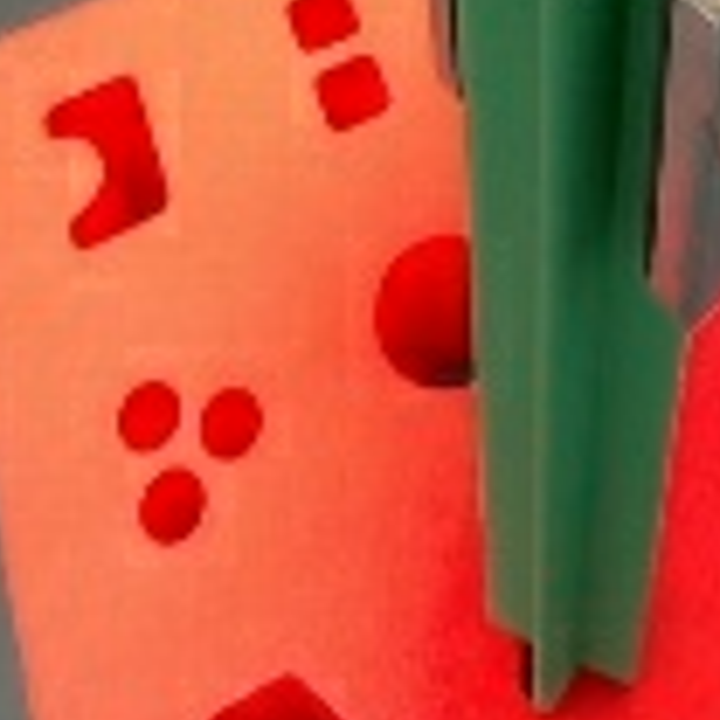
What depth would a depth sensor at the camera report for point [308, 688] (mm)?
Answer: 245
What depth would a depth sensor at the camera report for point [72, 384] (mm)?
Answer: 282
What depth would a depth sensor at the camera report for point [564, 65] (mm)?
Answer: 119
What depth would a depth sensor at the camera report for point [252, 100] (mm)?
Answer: 313
